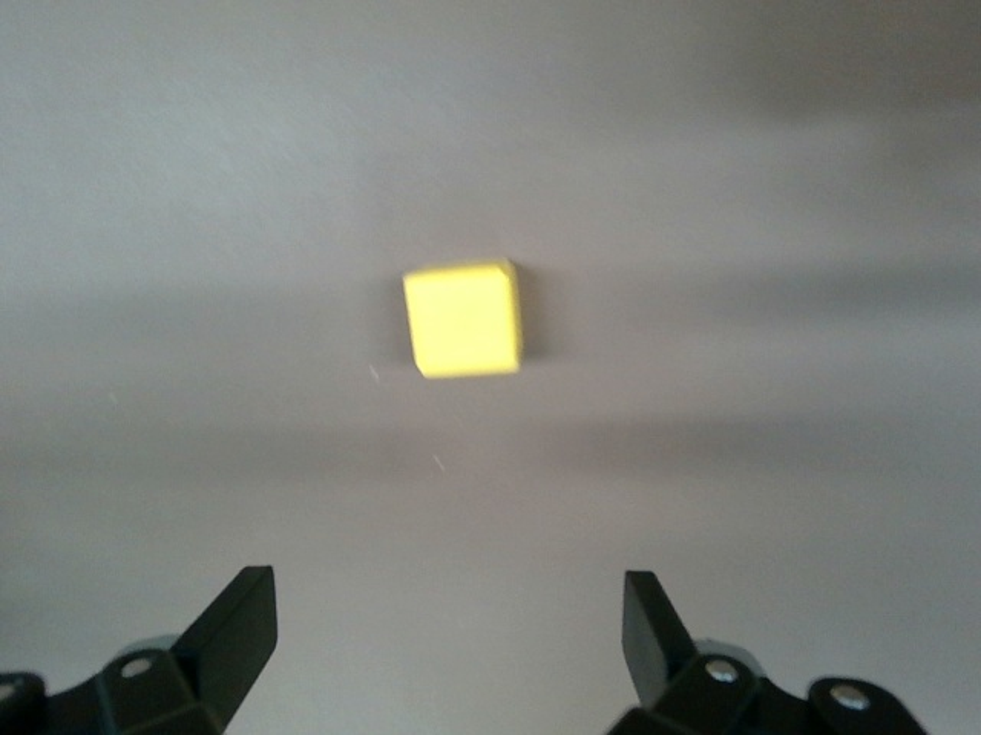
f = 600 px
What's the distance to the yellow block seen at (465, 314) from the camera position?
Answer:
around 28.5 centimeters
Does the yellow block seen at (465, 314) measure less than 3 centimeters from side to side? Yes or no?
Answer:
no
